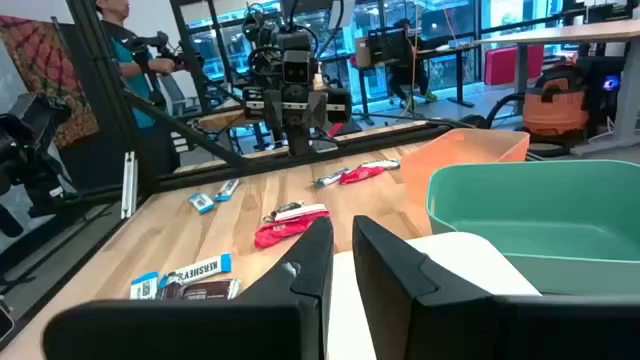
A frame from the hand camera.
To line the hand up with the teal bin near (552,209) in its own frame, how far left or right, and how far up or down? The in-plane displacement from the gripper axis to the teal bin near (552,209) amounts to 26.0 cm to the right and 10.9 cm down.
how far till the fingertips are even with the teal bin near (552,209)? The along-axis distance from the fingertips to the teal bin near (552,209) works out to 24.0 cm.
